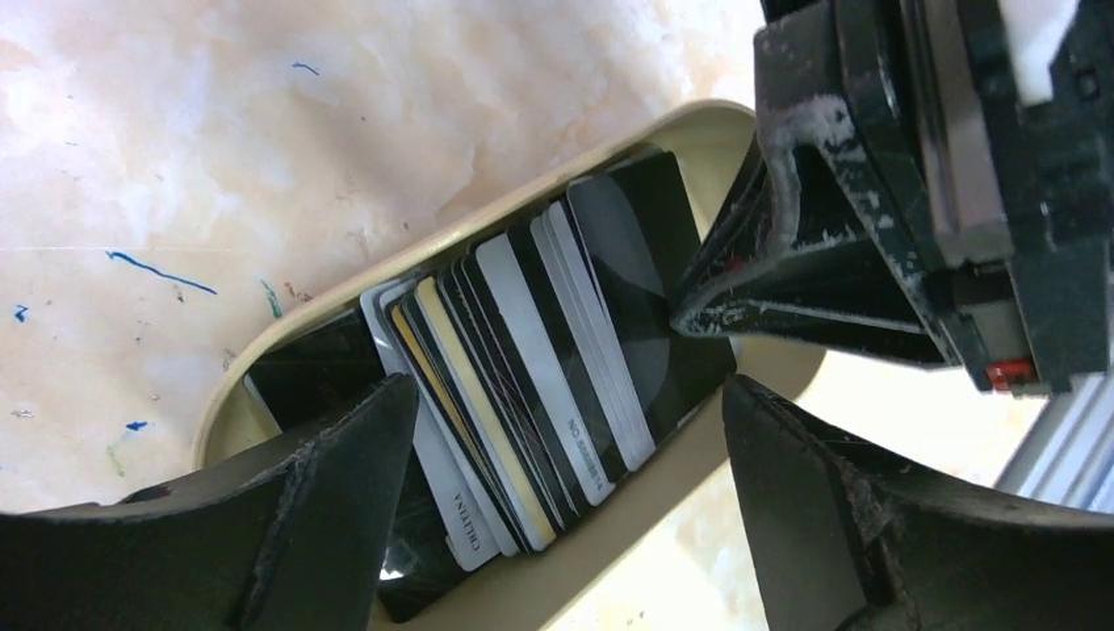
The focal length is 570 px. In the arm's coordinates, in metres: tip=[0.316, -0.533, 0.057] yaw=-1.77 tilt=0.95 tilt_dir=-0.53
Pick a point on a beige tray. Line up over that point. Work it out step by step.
Beige tray: pixel (523, 588)
Spot straight below the gripper: (542, 383)
Error right in the image ~ -0.007 m
Error up in the image ~ -0.056 m
Image right, in the arm's axes = (cos(yaw), sin(yaw)) = (cos(-1.77), sin(-1.77)) = (-0.198, -0.980)
Image up, in the arm's axes = (-sin(yaw), cos(yaw)) = (0.980, -0.198)
Move = error right * image right + error up * image up = -0.007 * (-0.198, -0.980) + (-0.056) * (0.980, -0.198) = (-0.053, 0.018) m
Target = tip + move = (0.316, -0.533) + (-0.053, 0.018) = (0.263, -0.515) m
Length of the move = sqrt((-0.053)**2 + 0.018**2) = 0.056 m
Lined up before the move (within 0.02 m)? 0.056 >= 0.02, so no
